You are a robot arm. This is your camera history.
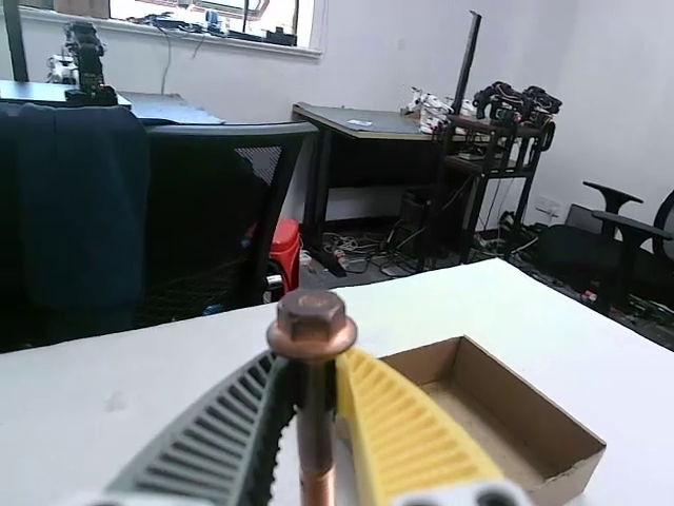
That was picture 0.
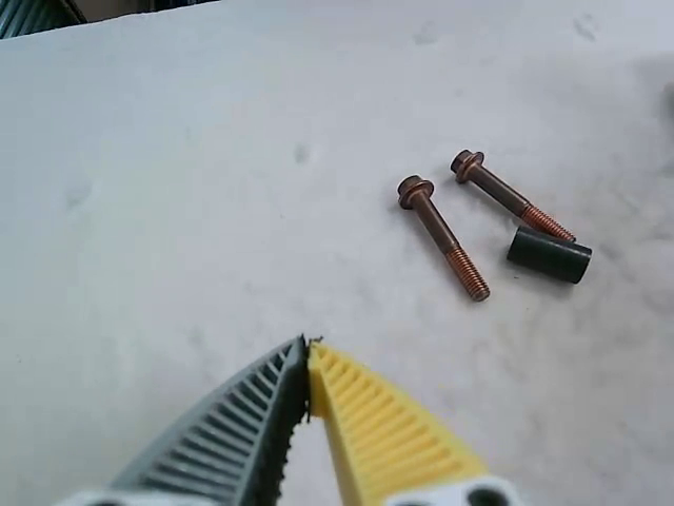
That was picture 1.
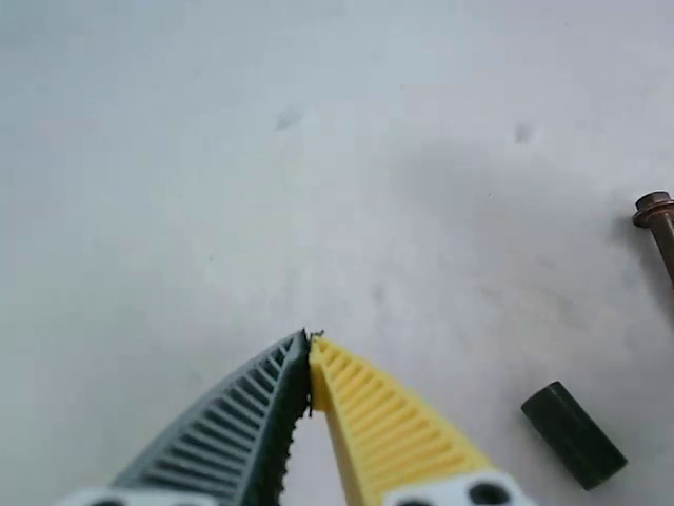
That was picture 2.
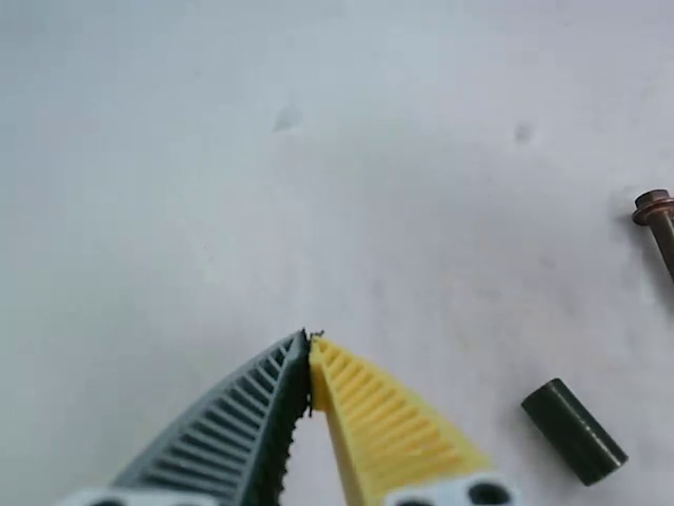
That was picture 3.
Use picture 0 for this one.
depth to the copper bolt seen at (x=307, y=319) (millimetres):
109
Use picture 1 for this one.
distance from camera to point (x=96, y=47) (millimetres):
385
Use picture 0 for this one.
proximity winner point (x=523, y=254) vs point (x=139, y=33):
point (x=139, y=33)
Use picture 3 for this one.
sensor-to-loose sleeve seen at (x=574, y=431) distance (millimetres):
166
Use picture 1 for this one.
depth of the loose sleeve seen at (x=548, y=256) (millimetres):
218
